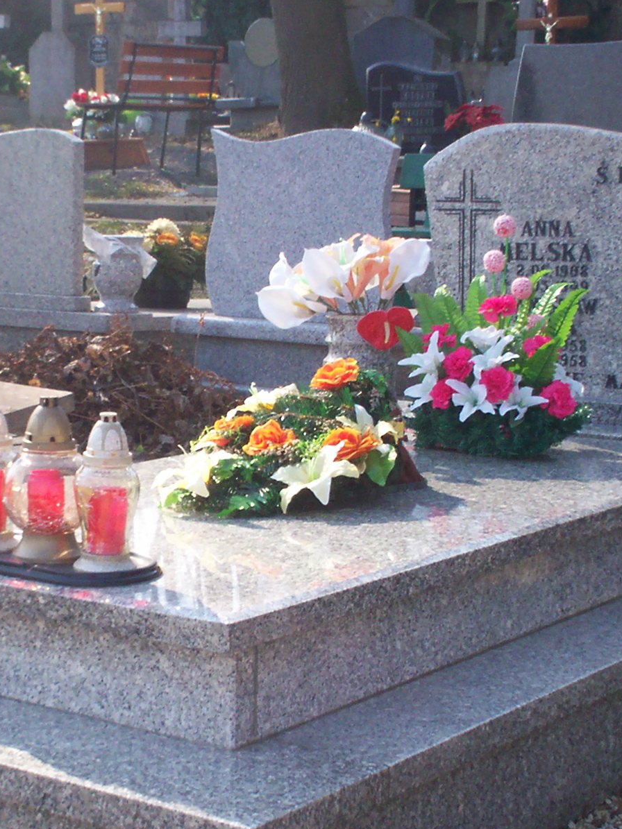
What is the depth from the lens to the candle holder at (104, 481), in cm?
266.7
